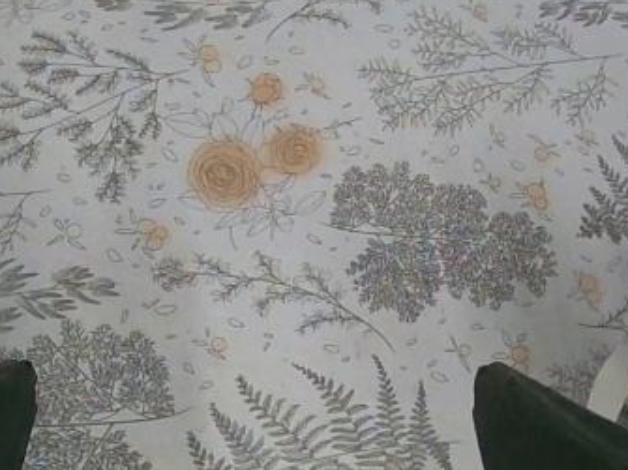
in the picture how much farther away pixel (x=372, y=388) is than pixel (x=488, y=424)

23.3 cm

hey which is further back, pixel (x=578, y=34) or pixel (x=347, y=334)

pixel (x=578, y=34)

Estimate the distance from the camera to pixel (x=124, y=30).

40.7 cm

I want to know how far pixel (x=295, y=51) is from the camera.

42.5 cm

